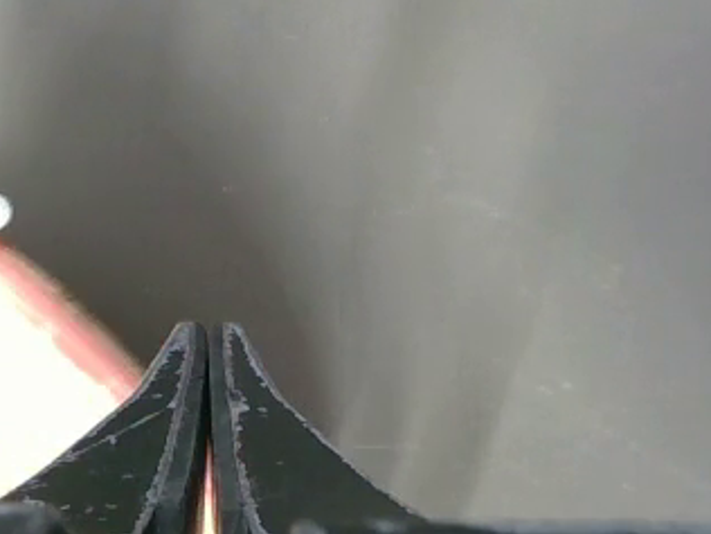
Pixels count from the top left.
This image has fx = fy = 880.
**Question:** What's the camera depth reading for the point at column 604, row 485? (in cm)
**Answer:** 22.5 cm.

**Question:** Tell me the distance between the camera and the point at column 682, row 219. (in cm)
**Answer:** 20.2 cm.

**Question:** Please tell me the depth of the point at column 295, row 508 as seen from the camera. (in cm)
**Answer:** 7.6 cm.

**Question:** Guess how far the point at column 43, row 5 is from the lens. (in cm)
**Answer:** 28.3 cm.

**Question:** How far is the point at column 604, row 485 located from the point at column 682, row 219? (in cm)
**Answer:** 6.8 cm.

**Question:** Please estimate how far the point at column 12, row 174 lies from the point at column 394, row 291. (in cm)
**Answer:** 15.7 cm.

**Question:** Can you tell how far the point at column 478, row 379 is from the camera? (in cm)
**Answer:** 23.5 cm.

